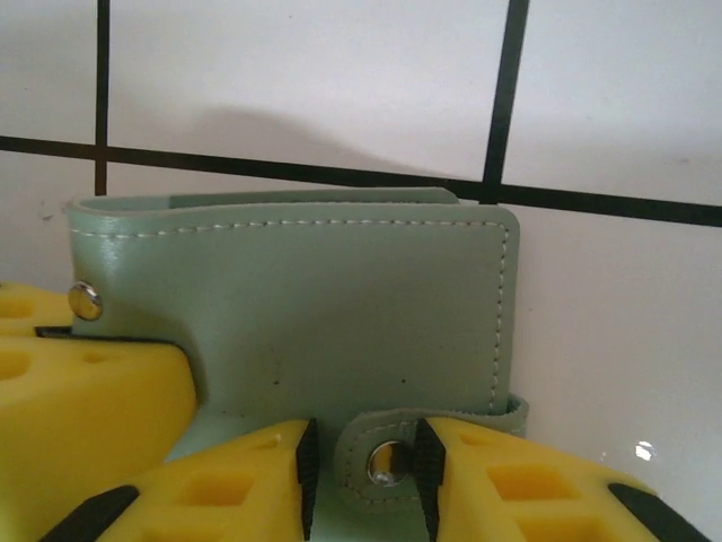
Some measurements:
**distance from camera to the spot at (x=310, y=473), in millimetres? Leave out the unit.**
83

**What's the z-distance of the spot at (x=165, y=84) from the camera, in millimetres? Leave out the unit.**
109

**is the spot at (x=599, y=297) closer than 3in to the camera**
No

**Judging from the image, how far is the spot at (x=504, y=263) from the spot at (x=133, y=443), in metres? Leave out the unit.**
0.072

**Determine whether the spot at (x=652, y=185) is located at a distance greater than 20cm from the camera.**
No

